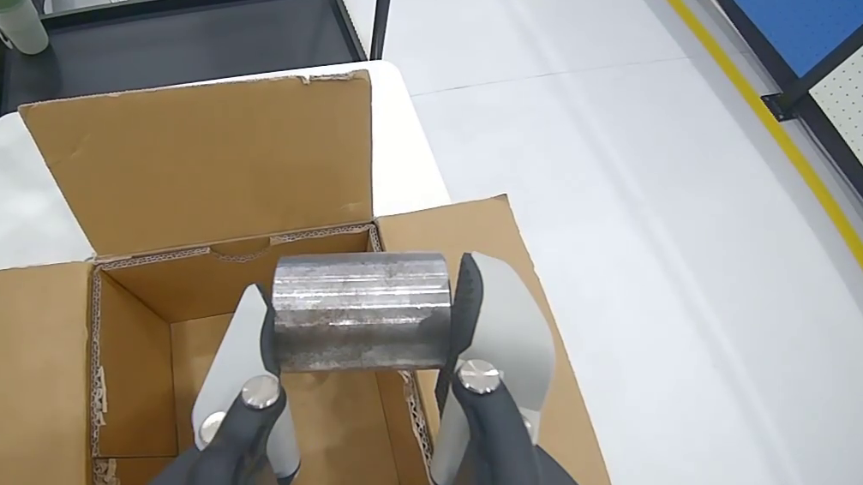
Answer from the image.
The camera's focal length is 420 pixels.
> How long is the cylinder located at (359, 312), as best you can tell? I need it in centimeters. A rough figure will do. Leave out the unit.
5
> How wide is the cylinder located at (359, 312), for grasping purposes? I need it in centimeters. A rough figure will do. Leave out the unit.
3
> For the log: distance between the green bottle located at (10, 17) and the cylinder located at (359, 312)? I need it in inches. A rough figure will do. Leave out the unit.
44
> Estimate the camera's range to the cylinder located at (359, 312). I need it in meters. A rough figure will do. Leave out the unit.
0.11
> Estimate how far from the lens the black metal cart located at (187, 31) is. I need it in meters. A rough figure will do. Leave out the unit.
0.89
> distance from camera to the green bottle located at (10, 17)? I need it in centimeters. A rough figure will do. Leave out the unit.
76
